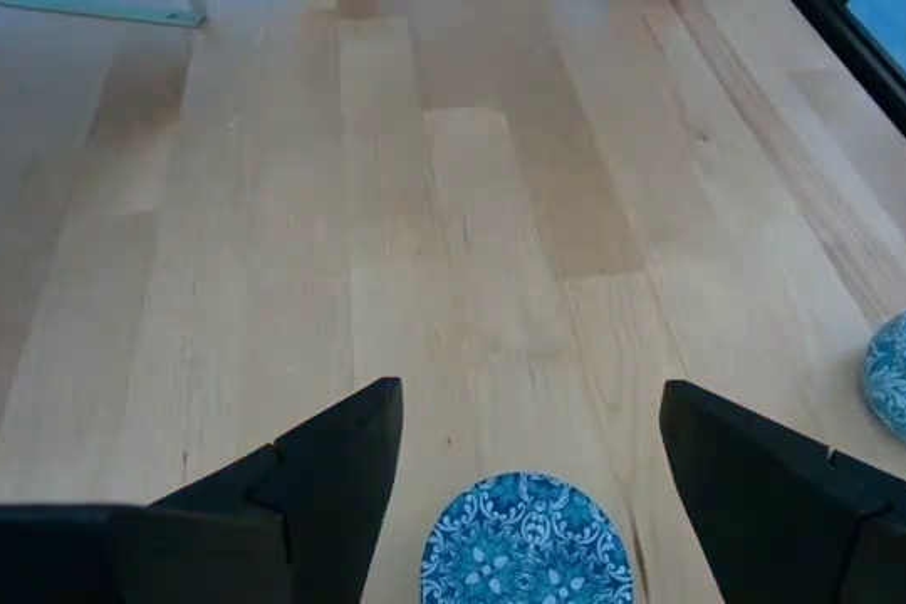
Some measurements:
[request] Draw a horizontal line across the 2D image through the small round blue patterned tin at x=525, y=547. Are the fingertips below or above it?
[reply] above
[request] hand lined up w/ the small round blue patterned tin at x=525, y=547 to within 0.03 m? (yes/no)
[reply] no
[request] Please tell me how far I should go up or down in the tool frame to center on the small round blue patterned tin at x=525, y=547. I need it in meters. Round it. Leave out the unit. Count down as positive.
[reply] 0.07
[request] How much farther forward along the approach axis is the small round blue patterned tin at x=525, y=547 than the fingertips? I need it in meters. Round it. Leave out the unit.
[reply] 0.03
